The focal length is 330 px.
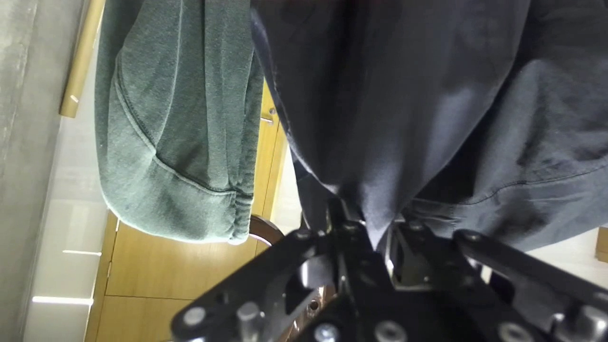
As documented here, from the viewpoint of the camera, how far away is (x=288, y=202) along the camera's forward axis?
2.506 metres

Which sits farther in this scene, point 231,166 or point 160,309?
point 160,309

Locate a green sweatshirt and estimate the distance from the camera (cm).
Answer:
[181,118], 27.4 cm

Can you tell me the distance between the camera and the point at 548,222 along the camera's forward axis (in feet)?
0.855

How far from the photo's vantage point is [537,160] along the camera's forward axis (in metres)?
0.256

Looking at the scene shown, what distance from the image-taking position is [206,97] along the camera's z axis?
275 mm

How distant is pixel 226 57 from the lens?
27.4 centimetres

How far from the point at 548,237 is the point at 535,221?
0.021 metres

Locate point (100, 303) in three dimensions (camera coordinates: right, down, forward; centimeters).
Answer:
(-127.0, 85.3, 208.0)

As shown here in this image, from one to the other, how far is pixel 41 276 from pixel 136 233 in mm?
613

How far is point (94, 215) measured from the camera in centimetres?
211.9

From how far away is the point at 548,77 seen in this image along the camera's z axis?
0.240 m

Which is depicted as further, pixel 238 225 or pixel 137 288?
pixel 137 288

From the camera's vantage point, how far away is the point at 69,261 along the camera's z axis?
6.841ft

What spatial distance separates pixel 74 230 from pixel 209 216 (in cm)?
227.8

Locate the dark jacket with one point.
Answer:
(370, 104)

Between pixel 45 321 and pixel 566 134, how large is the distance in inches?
107.95

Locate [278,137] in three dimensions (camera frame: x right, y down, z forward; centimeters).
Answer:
(-15.2, -25.0, 241.7)
